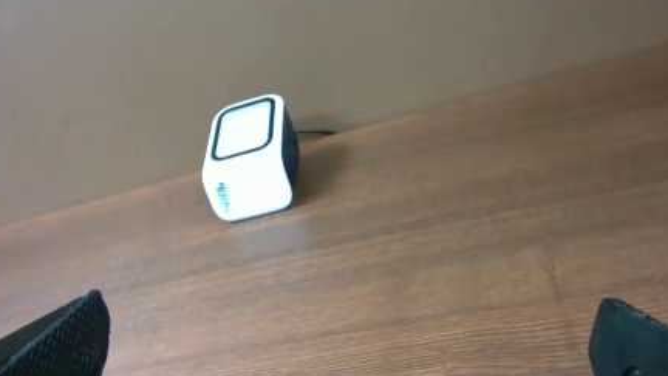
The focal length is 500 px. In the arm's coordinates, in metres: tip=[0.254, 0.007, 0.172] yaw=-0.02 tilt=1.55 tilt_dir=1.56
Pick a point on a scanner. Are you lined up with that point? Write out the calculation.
Scanner: pixel (251, 158)
Going straight down, the gripper lands: below the picture
Error right in the picture ≈ -0.149 m
Error up in the picture ≈ 0.374 m
Picture right, in the arm's axes = (cos(yaw), sin(yaw)) = (cos(-0.02), sin(-0.02)) = (1.000, -0.020)
Picture up, in the arm's axes = (-sin(yaw), cos(yaw)) = (0.020, 1.000)
Move = error right · picture right + error up · picture up = -0.149 · (1.000, -0.020) + 0.374 · (0.020, 1.000) = (-0.142, 0.377) m
Target = tip + move = (0.254, 0.007) + (-0.142, 0.377) = (0.112, 0.384) m
Length of the move = √((-0.142)² + 0.377²) = 0.403 m
Lined up (within 0.02 m)? 0.403 ≥ 0.02, so no
